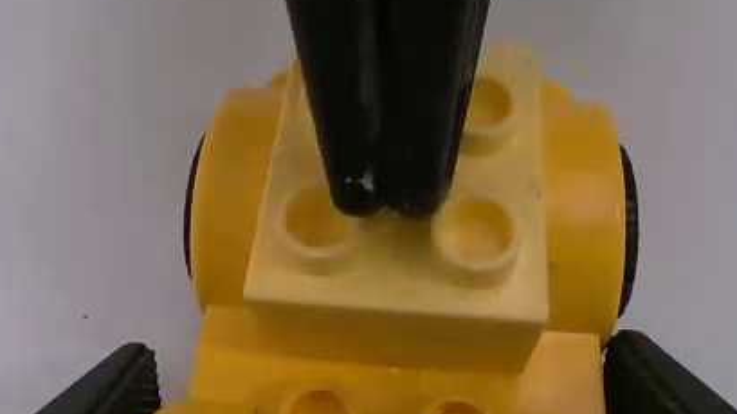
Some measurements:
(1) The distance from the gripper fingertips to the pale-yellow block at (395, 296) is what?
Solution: 2.8cm
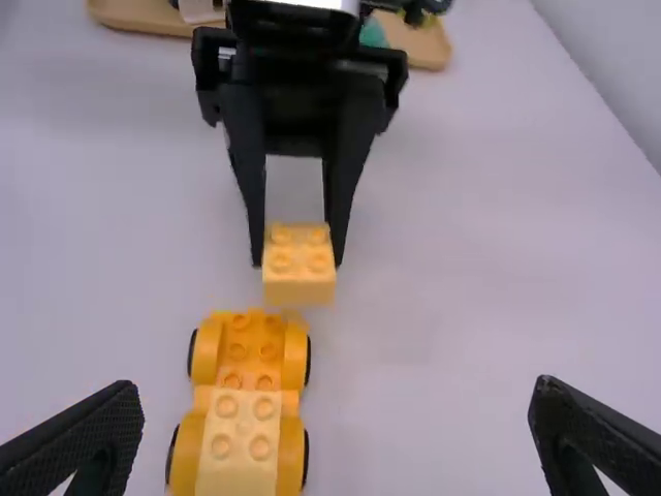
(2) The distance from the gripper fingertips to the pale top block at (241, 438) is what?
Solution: 9.3cm
